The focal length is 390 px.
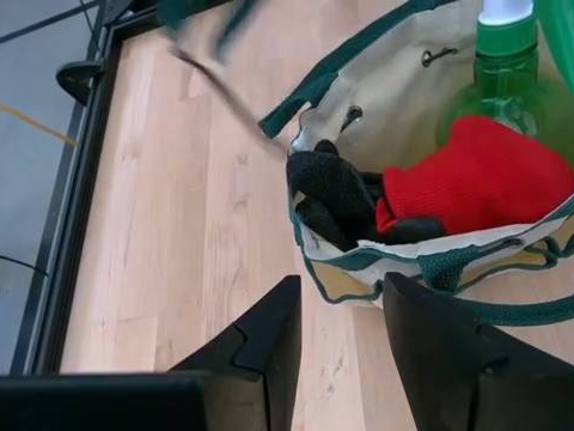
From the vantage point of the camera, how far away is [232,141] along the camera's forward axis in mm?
432

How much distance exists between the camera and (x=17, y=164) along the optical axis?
210.6 cm

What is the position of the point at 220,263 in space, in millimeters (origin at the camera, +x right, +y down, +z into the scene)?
(-63, 47, 375)

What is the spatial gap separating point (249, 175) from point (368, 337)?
0.201m

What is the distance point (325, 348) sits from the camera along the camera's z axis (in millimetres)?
308

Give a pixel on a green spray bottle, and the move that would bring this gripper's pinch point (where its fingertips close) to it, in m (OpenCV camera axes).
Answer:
(510, 84), offset (0.112, -0.095, 0.105)

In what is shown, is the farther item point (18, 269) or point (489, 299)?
point (18, 269)

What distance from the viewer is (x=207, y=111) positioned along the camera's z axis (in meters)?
0.465

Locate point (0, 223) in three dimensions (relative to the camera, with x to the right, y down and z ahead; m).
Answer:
(-1.415, 0.039, 1.957)

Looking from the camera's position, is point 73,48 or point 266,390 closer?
point 266,390

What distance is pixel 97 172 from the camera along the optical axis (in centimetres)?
48.9

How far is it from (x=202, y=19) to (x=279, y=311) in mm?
557

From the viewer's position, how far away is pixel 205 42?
0.519 metres

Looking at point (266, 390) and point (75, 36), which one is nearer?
point (266, 390)

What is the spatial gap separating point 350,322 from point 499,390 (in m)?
0.266

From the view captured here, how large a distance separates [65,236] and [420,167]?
0.402 m

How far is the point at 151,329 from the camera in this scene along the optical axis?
373 millimetres

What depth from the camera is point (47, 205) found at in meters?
1.887

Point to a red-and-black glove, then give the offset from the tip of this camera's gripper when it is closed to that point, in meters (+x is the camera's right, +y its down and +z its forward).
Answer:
(468, 180), offset (0.078, -0.038, 0.085)
